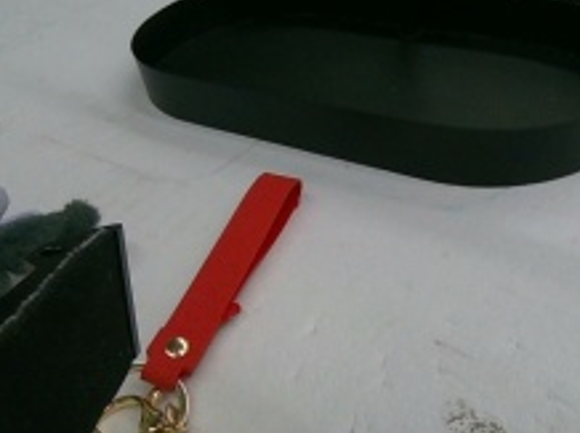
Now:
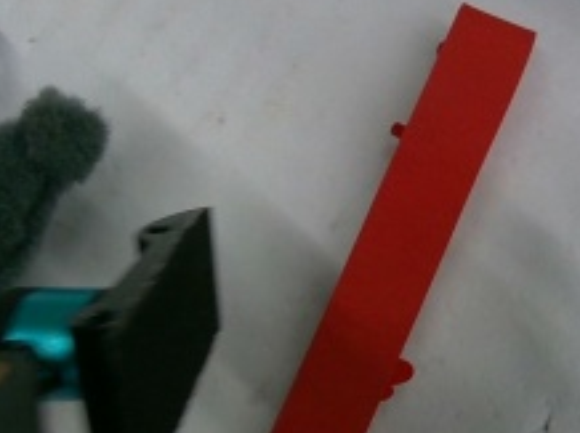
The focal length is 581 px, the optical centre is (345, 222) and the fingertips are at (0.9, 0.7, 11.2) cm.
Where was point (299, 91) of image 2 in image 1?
[195, 222]
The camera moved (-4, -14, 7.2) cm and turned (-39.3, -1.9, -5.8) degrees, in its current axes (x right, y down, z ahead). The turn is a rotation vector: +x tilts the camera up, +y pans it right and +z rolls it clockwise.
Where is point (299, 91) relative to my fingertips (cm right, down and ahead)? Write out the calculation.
Same point in image 1: (195, 222)
Lens distortion: small
Corrected for the turn = (195, 222) rotated by (39.3, 1.9, 5.8) degrees = (200, -272)
Shift in y = -272 - 91 = -363 px
Pixels from centre = -272 - 222 = -494 px
Depth = (focal length * move down - pixels from centre * move ahead) / shift = (581 * (-14) - (-494) * 7.2) / (-363) = (-8134 - (-3556.8)) / (-363) = -4577.2 / (-363) = 12.6 cm
Right of the camera = (x - centre x) * depth / focal length = (299 - 345) * 12.6 / 581 = -1.0 cm
Down from the camera = (y - centre y) * depth / focal length = (91 - 222) * 12.6 / 581 = -2.8 cm
Offset = (right, down, depth) - fingertips = (-1.0, -2.8, 12.6) - (0.9, 0.7, 11.2) = (-1.9, -3.5, 1.4) cm
Between the fingers? no
